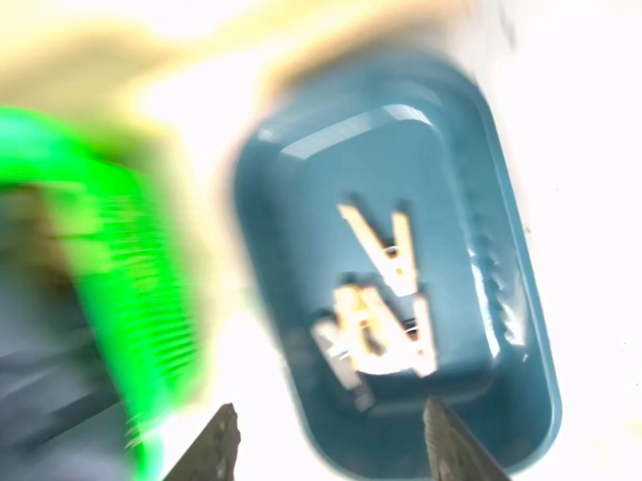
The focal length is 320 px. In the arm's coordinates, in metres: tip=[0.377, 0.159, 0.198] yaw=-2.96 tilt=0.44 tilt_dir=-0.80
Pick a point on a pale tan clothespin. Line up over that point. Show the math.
Pale tan clothespin: at (397, 269)
Spot straight below the gripper: (380, 278)
Error right in the picture ~ 0.014 m
Error up in the picture ~ 0.009 m
Picture right, in the arm's axes = (cos(yaw), sin(yaw)) = (cos(-2.96), sin(-2.96)) = (-0.984, -0.181)
Picture up, in the arm's axes = (-sin(yaw), cos(yaw)) = (0.181, -0.984)
Move = error right * picture right + error up * picture up = 0.014 * (-0.984, -0.181) + 0.009 * (0.181, -0.984) = (-0.012, -0.011) m
Target = tip + move = (0.377, 0.159) + (-0.012, -0.011) = (0.365, 0.148) m
Length of the move = sqrt((-0.012)**2 + (-0.011)**2) = 0.016 m
Lined up before the move (within 0.02 m)? 0.016 < 0.02, so yes
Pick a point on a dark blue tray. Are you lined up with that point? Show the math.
Dark blue tray: at (381, 136)
Spot straight below the gripper: (380, 278)
Error right in the picture ~ -0.002 m
Error up in the picture ~ 0.107 m
Picture right, in the arm's axes = (cos(yaw), sin(yaw)) = (cos(-2.96), sin(-2.96)) = (-0.984, -0.181)
Picture up, in the arm's axes = (-sin(yaw), cos(yaw)) = (0.181, -0.984)
Move = error right * picture right + error up * picture up = -0.002 * (-0.984, -0.181) + 0.107 * (0.181, -0.984) = (0.021, -0.105) m
Target = tip + move = (0.377, 0.159) + (0.021, -0.105) = (0.398, 0.054) m
Length of the move = sqrt(0.021**2 + (-0.105)**2) = 0.107 m
Lined up (within 0.02 m)? 0.107 >= 0.02, so no
